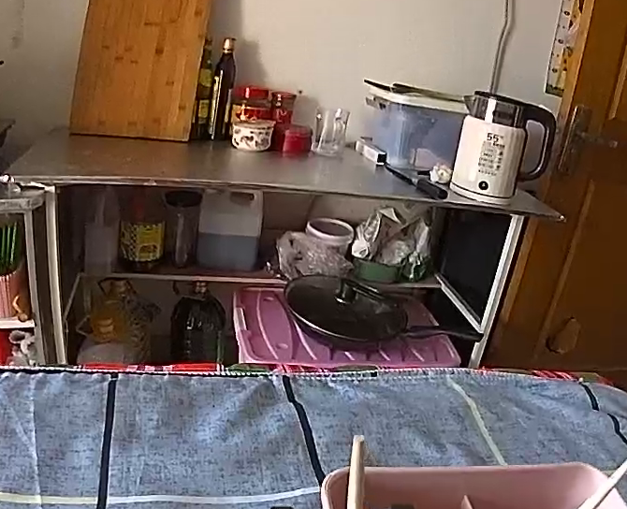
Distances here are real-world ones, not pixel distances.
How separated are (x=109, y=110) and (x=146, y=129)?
108 mm

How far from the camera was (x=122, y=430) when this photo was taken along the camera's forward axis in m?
0.43

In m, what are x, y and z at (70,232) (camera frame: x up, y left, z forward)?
(0.070, 0.563, 1.266)

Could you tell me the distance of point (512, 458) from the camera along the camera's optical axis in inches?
18.37

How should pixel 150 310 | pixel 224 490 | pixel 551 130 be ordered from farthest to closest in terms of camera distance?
pixel 150 310 → pixel 551 130 → pixel 224 490

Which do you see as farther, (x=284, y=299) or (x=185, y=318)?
(x=185, y=318)

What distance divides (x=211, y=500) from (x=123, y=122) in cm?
119.2

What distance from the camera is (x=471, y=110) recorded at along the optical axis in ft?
4.04

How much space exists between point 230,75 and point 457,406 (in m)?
1.14

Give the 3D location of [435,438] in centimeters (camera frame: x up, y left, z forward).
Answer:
(-15.8, -10.7, 47.5)

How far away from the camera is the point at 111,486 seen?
37.2cm

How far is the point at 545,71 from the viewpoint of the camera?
1638 millimetres

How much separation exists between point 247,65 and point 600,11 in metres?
0.90

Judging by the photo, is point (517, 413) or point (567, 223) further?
point (567, 223)

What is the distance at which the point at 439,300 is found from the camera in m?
1.62

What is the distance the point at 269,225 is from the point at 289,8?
597mm

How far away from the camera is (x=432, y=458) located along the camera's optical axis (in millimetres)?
454

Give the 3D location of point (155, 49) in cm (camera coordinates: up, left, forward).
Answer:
(52.4, 38.7, 133.9)

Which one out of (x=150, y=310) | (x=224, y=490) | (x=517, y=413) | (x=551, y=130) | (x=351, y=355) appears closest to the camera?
(x=224, y=490)

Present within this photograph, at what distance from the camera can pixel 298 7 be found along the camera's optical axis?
1432 mm

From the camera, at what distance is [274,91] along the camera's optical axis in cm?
150.3

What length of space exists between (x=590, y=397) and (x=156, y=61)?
1220 millimetres

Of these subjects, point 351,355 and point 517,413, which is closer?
point 517,413
